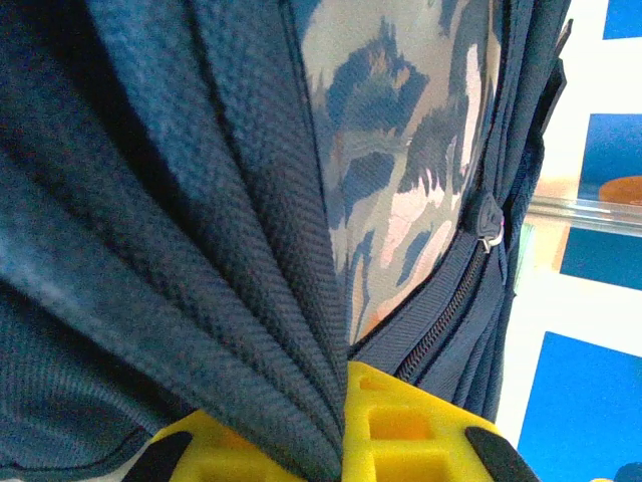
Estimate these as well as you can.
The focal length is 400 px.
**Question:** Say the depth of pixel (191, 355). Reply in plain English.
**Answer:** Maybe 4.9 centimeters.

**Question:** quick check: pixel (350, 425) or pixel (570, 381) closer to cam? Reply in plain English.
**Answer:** Pixel (350, 425), I think.

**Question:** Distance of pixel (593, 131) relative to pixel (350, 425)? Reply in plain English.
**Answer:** Close to 65.5 centimeters.

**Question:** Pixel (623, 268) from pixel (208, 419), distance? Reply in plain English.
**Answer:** Estimated: 84.6 centimeters.

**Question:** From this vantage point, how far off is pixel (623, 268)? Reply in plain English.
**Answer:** Somewhere near 70.0 centimeters.

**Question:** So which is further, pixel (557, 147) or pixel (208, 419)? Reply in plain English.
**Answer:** Pixel (557, 147) is further.

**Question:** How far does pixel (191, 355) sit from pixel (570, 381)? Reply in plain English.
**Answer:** The distance is about 80.1 centimeters.

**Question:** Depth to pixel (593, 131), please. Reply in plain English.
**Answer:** Depth: 56.1 centimeters.

